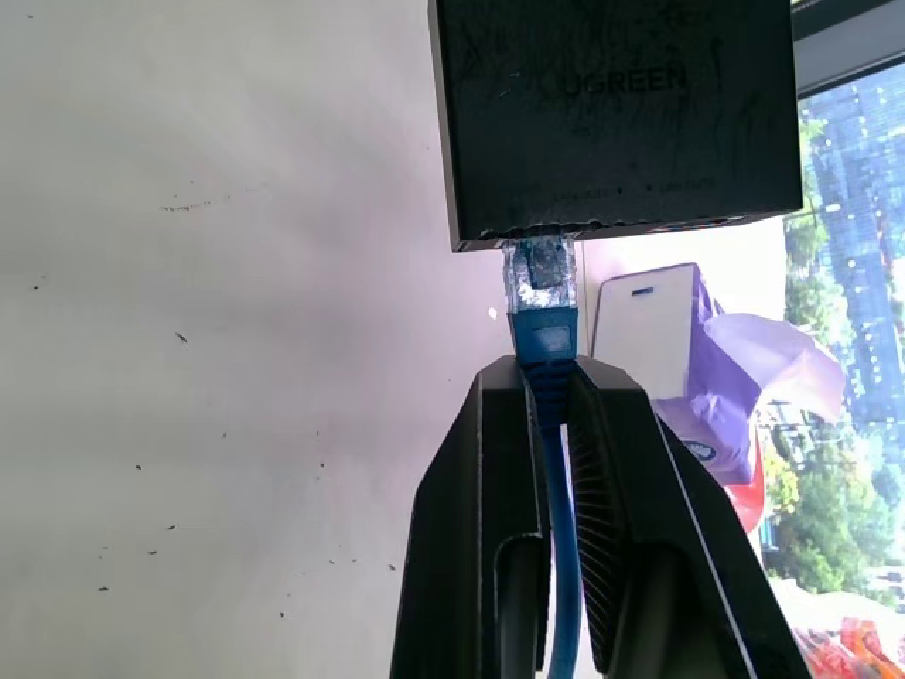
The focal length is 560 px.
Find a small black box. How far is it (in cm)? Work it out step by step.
Location: (598, 119)
Endpoints: (441, 125), (795, 101)
Apparent size = sqrt((795 - 441)^2 + (125 - 101)^2) = 355 px
True size ≈ 5.2 cm
Depth = focal length * true size / apparent size = 560 * 5.2 / 355 = 8.2 cm
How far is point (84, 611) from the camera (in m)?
0.108
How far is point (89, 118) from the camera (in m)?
0.123
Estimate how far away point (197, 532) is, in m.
0.127
